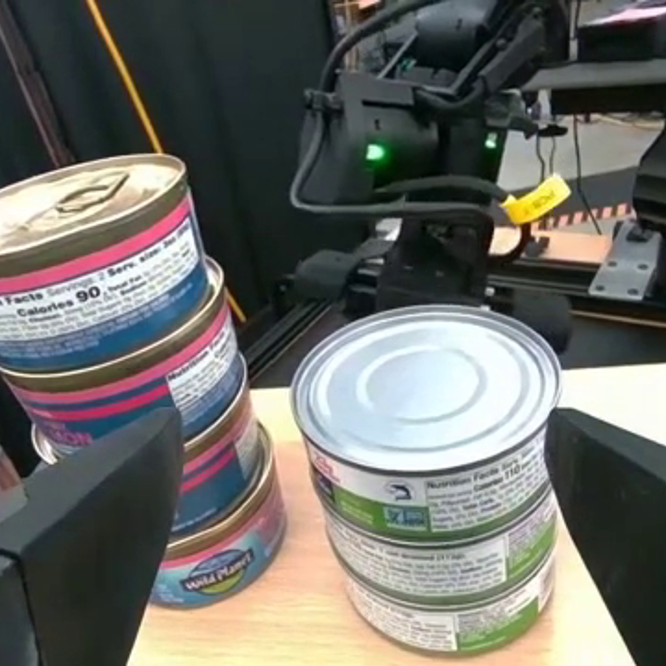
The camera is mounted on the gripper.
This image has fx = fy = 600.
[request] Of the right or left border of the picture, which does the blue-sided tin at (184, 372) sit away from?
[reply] right
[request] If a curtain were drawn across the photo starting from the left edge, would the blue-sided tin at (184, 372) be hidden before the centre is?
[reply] yes
